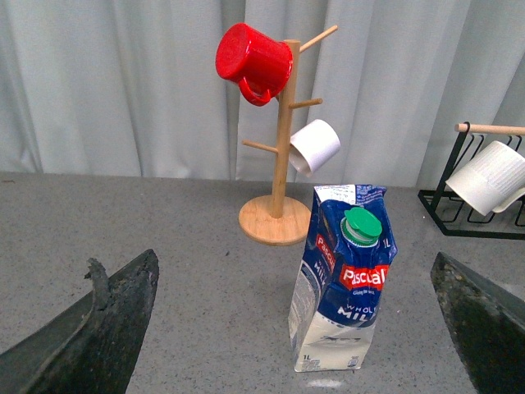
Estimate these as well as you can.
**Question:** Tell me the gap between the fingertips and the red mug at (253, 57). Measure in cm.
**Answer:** It measures 32.3 centimetres.

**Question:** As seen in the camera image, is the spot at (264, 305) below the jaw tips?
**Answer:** Yes.

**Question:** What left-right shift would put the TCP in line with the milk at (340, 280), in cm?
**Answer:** 5.4 centimetres to the right or so.

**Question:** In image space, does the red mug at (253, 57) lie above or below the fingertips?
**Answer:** The red mug at (253, 57) appears above the fingertips in the 2D image.

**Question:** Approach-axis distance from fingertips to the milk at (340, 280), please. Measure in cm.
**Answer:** Roughly 11.9 centimetres.

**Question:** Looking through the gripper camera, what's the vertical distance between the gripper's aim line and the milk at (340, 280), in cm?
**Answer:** The milk at (340, 280) is 12.0 centimetres down.

